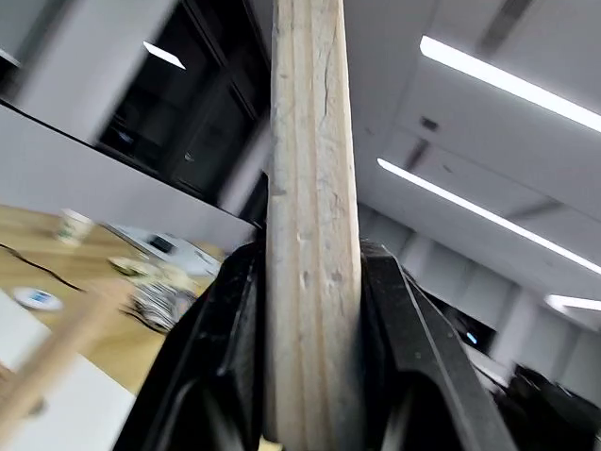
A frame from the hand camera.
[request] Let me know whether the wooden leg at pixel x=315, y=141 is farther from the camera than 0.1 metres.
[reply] Nope
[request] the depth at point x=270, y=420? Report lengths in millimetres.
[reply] Depth: 60 millimetres.
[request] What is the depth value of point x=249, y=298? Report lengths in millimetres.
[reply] Roughly 62 millimetres.
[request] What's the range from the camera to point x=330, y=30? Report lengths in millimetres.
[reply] About 93 millimetres.
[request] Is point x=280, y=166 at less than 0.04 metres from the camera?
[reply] Nope
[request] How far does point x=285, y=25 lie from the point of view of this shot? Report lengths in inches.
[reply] Roughly 3.7 inches.
